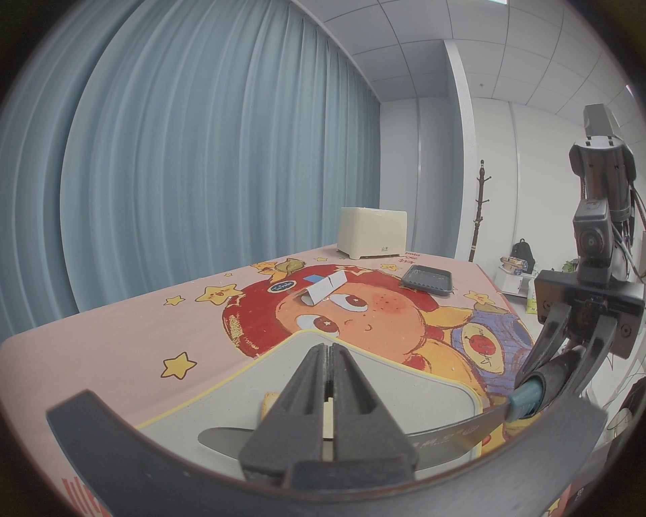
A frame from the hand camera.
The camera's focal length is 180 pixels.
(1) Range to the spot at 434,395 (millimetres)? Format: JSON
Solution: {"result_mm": 106}
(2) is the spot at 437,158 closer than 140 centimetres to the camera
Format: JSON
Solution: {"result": false}
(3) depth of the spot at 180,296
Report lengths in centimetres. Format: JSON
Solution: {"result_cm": 25}
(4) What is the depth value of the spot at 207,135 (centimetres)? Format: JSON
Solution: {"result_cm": 61}
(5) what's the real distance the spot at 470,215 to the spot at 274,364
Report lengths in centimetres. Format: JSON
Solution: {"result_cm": 206}
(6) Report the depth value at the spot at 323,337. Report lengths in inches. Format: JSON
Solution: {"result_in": 7}
